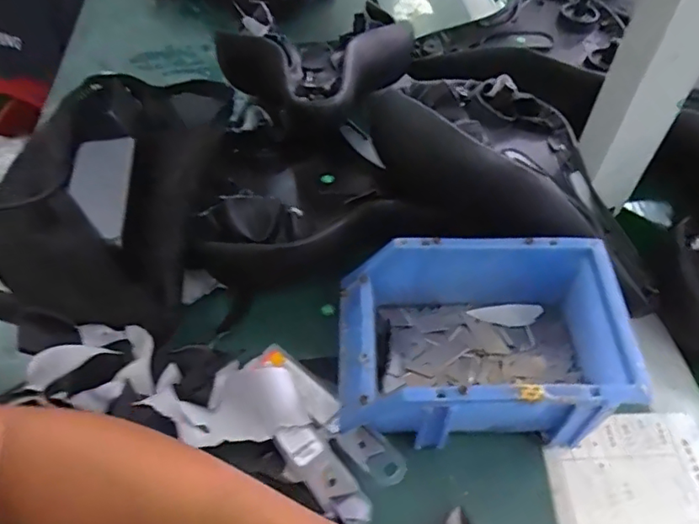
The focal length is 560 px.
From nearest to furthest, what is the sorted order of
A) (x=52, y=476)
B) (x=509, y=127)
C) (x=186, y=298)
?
1. (x=52, y=476)
2. (x=186, y=298)
3. (x=509, y=127)

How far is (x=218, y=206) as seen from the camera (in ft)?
1.302

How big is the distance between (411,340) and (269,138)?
21.1 cm

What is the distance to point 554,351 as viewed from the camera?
404 millimetres

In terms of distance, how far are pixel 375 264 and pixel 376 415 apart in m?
0.108

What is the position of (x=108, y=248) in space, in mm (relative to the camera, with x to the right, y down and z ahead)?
(-182, -10, 418)

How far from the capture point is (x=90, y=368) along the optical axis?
37.3cm

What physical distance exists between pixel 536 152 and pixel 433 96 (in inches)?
4.77

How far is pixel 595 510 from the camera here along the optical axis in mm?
345

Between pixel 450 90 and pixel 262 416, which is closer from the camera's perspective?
pixel 262 416

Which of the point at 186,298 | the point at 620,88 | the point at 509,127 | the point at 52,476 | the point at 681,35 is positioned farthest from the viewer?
the point at 509,127

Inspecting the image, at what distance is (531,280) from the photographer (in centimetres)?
40.8

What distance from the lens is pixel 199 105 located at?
0.564 meters

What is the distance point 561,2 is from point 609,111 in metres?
0.306

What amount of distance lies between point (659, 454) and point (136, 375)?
35.3 centimetres

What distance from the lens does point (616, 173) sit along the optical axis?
1.435ft

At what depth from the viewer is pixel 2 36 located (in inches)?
40.21

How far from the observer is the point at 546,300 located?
0.422 metres

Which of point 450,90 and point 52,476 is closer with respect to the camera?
point 52,476

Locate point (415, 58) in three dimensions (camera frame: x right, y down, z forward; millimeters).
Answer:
(71, -217, 592)

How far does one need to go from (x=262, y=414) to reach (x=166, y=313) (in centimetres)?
11.2

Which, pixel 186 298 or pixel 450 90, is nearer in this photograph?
pixel 450 90

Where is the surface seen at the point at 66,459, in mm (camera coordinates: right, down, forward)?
(-137, 95, 268)
